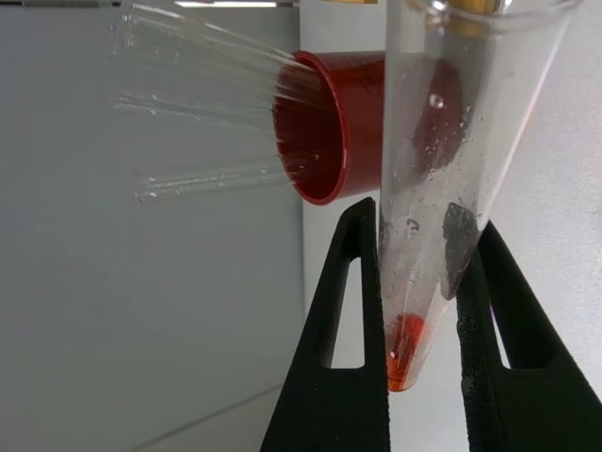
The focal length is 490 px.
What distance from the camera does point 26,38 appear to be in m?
0.359

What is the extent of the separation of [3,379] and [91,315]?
0.082 metres

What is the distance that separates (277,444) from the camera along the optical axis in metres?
0.071

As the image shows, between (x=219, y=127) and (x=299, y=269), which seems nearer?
(x=219, y=127)

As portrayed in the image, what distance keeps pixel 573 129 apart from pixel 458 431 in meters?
0.249

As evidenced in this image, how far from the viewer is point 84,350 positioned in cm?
46.5

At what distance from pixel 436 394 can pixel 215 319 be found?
24.2 cm

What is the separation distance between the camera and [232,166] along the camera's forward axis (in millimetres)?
464

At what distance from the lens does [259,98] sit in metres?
0.451

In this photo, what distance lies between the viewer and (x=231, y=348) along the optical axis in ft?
1.791

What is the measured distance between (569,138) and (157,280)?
0.371 m

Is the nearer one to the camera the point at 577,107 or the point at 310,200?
the point at 577,107

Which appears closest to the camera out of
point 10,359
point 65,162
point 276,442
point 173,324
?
point 276,442

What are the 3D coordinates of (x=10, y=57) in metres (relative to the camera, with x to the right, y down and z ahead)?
(-0.192, -0.112, 0.359)

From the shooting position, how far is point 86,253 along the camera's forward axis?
43.2 centimetres

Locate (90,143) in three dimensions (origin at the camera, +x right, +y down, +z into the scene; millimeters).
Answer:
(-159, -63, 402)

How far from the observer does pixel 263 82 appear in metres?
0.446

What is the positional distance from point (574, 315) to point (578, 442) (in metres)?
0.209

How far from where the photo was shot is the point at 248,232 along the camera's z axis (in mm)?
499

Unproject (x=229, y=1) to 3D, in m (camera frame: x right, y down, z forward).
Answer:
(-0.055, -0.179, 0.406)

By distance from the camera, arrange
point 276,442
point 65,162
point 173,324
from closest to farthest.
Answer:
1. point 276,442
2. point 65,162
3. point 173,324

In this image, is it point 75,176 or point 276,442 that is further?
point 75,176

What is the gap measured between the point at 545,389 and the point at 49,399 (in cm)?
49.0
